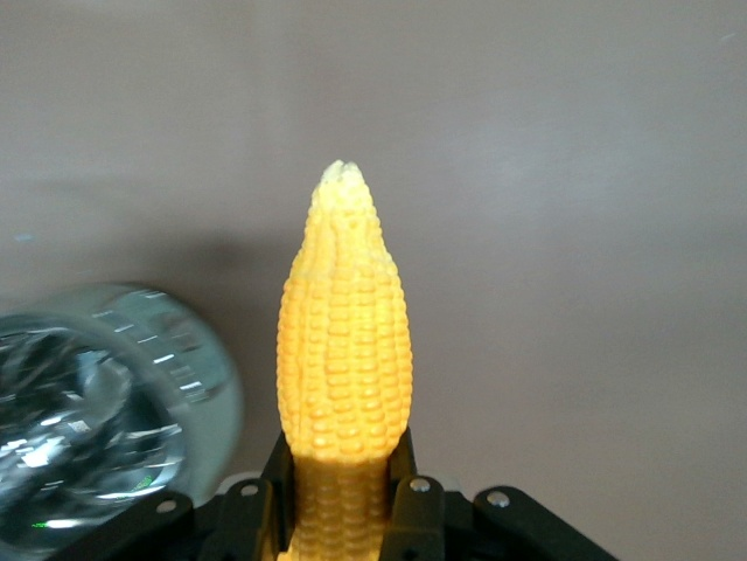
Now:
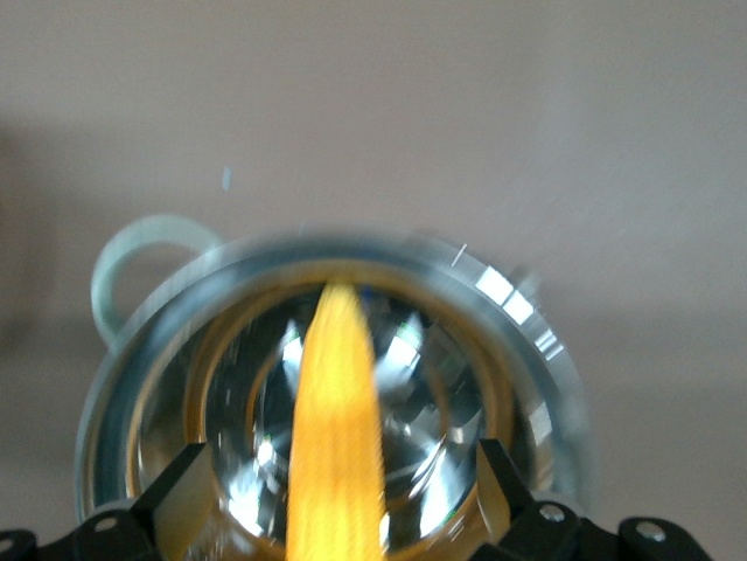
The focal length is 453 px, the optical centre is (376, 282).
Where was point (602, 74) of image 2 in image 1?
[292, 149]
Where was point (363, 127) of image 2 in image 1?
[120, 195]
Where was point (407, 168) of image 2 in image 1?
[155, 224]
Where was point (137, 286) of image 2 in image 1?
out of view
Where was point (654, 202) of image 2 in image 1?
hidden
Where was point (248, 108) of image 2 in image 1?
[34, 182]
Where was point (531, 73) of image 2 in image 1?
[239, 150]
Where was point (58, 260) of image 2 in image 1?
out of view
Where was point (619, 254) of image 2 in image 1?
hidden
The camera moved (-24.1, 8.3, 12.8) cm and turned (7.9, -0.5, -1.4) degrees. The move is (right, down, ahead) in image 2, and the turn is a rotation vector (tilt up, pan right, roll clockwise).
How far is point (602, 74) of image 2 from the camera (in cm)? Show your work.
In image 1: (292, 149)
Lens distortion: small
Corrected for the turn = (292, 149) rotated by (-7.9, 0.5, 1.4) degrees = (301, 213)
Shift in x = 301 - 602 = -301 px
Pixels from centre = 301 - 376 = -75 px
Depth = (focal length × move right - pixels from centre × move ahead) / shift = (453 × (-24.1) - (-75) × 12.8) / (-301) = (-10917.3 - (-960)) / (-301) = -9957.3 / (-301) = 33.1 cm
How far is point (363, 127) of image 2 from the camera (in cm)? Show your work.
In image 1: (120, 195)
Lens distortion: small
Corrected for the turn = (120, 195) rotated by (-7.9, 0.5, 1.4) degrees = (131, 253)
Shift in x = 131 - 363 = -232 px
Pixels from centre = 131 - 376 = -245 px
Depth = (focal length × move right - pixels from centre × move ahead) / shift = (453 × (-24.1) - (-245) × 12.8) / (-232) = (-10917.3 - (-3136)) / (-232) = -7781.3 / (-232) = 33.5 cm
